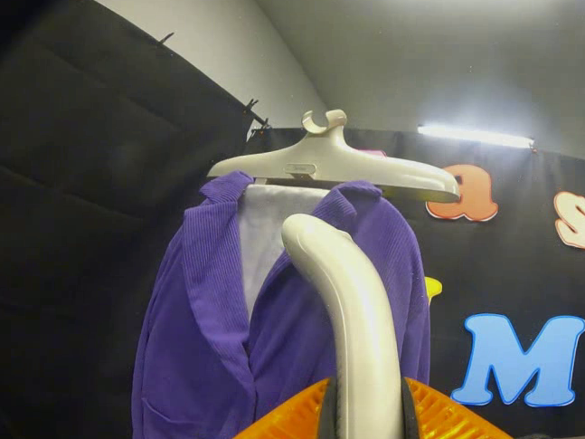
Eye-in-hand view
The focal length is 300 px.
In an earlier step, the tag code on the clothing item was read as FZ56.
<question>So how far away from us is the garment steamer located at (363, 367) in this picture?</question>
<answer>Roughly 108 mm.</answer>
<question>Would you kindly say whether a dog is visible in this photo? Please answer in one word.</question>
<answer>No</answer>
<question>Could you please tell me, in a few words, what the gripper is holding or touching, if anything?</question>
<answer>A curved cream handheld object</answer>
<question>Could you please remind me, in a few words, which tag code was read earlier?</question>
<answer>FZ56</answer>
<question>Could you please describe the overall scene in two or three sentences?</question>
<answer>A purple ribbed jacket with a white inner layer hangs on a cream hanger in front of dark curtains. A curved cream object extends up from between orange gripper fingers at the bottom of the view. Colourful cut-out letters decorate the dark backdrop on the right, and a bright tube light shines above them.</answer>
